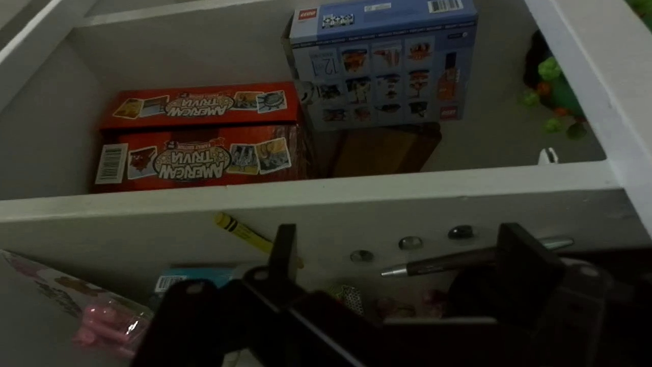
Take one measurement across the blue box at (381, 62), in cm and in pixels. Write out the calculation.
True span ~ 19.0 cm
Endpoints: (295, 69), (471, 55)
Apparent span = sqrt((471 - 295)**2 + (69 - 55)**2) = 177 px
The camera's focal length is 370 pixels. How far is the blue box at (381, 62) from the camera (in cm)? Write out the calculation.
Depth = focal length * true span / apparent span = 370 * 19.0 / 177 = 39.7 cm
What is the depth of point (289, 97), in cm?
48.6
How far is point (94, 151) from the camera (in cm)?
49.8
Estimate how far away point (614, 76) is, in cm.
22.4
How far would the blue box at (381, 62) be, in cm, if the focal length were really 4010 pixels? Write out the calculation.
Depth = focal length * true span / apparent span = 4010 * 19.0 / 177 = 430.5 cm
